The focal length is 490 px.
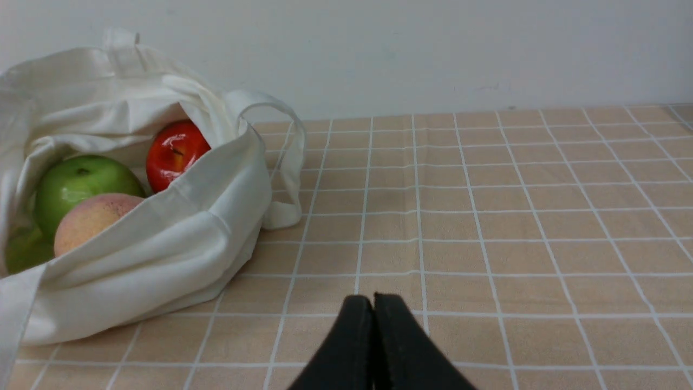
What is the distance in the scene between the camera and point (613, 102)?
589 millimetres

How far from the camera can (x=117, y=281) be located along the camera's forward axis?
29.9 centimetres

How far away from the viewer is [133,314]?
323 millimetres

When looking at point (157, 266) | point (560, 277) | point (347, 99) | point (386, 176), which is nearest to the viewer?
point (157, 266)

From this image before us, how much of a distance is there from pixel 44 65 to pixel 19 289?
202 millimetres

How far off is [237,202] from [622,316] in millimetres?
276

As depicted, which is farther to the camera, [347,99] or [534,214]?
[347,99]

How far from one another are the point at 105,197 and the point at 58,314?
3.10 inches

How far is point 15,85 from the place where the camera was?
1.161ft

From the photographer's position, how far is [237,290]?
369 millimetres

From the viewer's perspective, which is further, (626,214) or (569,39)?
(569,39)

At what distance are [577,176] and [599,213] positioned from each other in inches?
2.37

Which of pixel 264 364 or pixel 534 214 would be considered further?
pixel 534 214

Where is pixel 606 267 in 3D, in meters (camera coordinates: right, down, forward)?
(0.201, 0.052, 0.382)

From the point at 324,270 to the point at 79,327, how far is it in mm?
170

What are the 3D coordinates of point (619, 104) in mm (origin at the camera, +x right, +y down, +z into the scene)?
(329, -115, 594)

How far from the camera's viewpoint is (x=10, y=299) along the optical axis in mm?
246

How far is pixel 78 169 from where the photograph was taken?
36.6 cm

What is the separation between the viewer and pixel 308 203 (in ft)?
1.503

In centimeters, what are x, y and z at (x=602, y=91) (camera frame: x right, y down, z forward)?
(30.2, -12.8, 58.0)

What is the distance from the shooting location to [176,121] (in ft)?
1.347

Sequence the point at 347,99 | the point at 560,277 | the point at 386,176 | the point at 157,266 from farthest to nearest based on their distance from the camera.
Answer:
the point at 347,99 > the point at 386,176 > the point at 560,277 > the point at 157,266

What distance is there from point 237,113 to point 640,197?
0.367m
